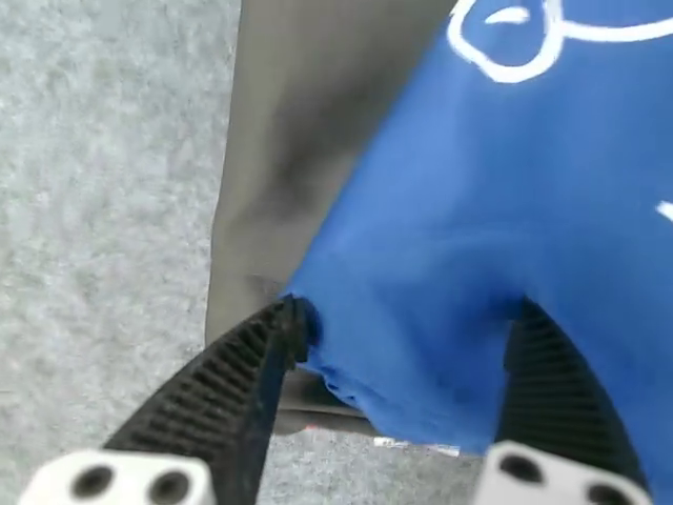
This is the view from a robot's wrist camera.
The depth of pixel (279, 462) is 22 cm.
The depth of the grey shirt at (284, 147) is 14 cm.
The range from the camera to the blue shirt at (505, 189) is 12 cm.
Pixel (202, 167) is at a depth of 17 cm.
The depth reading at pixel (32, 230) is 18 cm.
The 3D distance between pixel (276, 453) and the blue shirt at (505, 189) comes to 16 cm.
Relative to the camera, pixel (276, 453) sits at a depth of 21 cm.
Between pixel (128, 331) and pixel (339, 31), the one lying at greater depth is pixel (128, 331).
